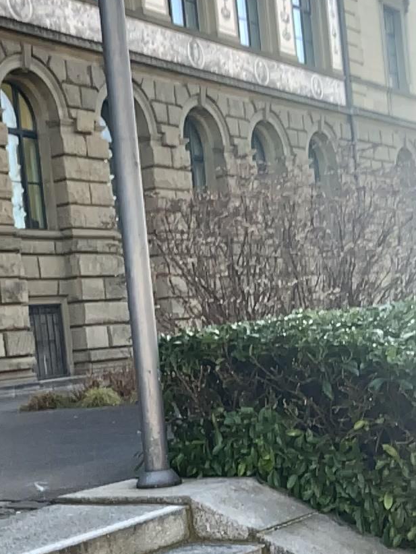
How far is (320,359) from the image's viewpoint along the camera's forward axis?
4772 mm

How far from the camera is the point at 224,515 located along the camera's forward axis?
172 inches

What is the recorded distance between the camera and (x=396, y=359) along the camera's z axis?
4577mm

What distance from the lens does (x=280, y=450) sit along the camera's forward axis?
480 cm
